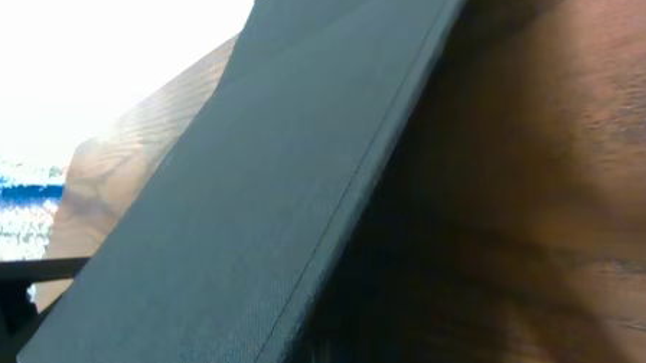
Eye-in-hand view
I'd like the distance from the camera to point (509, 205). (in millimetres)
About 125 millimeters
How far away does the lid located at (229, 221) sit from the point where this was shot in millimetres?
About 141 millimeters
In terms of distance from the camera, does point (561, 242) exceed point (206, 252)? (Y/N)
N
